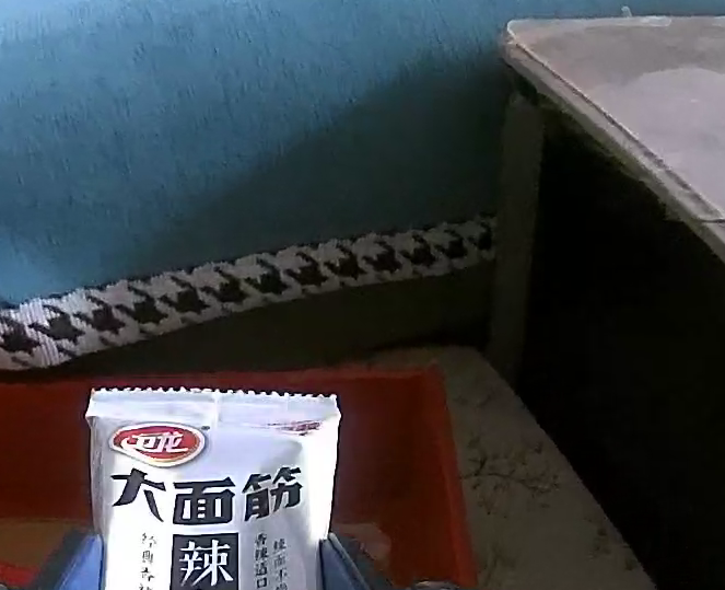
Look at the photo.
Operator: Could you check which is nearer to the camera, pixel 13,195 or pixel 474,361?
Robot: Pixel 13,195.
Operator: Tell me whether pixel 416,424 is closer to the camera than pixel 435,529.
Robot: No.
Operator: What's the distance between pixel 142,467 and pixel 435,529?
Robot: Approximately 0.134 m.
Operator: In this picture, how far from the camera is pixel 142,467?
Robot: Approximately 0.154 m.
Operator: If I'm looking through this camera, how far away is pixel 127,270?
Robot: Approximately 0.304 m.
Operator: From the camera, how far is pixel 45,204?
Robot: Approximately 0.287 m.
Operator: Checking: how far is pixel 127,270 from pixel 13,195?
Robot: Approximately 0.053 m.
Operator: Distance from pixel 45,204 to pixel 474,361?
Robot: Approximately 0.226 m.
